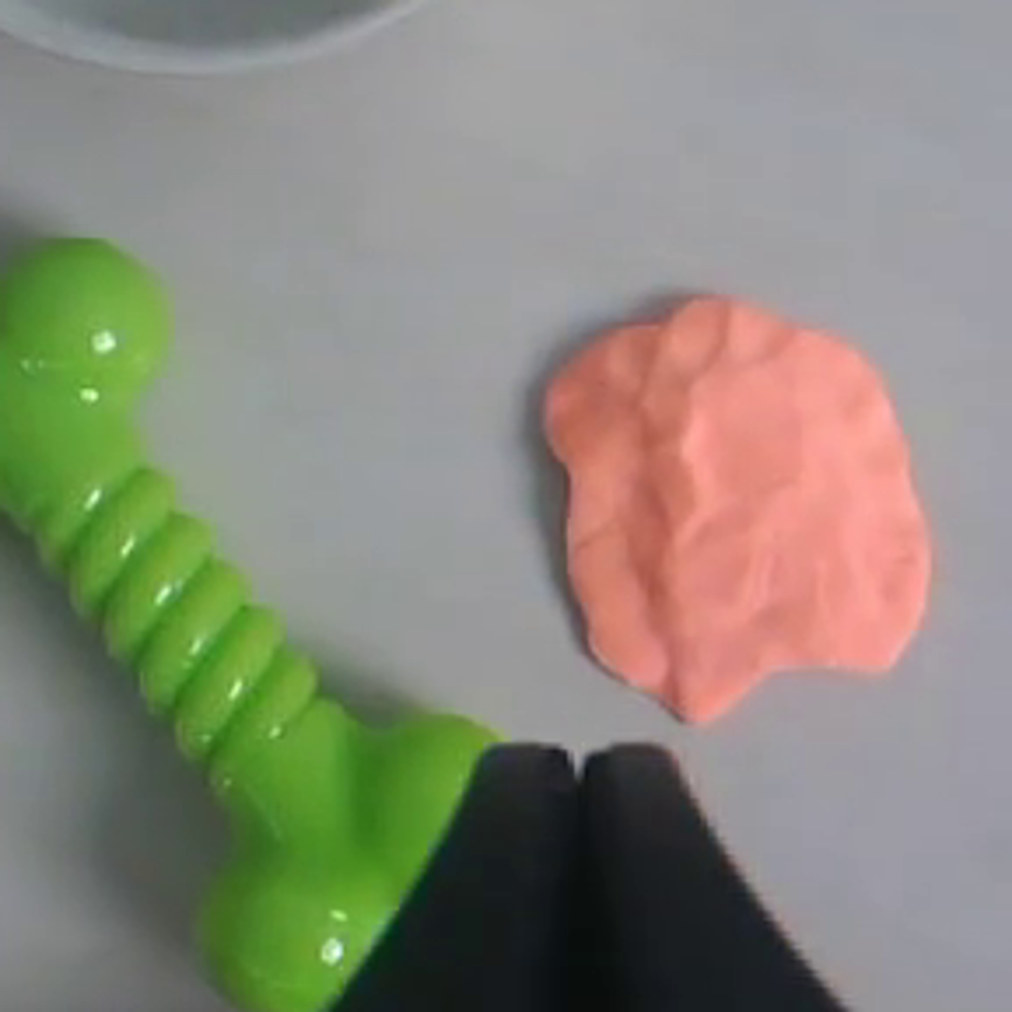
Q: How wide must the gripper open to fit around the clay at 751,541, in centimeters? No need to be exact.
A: 6
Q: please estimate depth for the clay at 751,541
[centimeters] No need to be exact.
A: 30
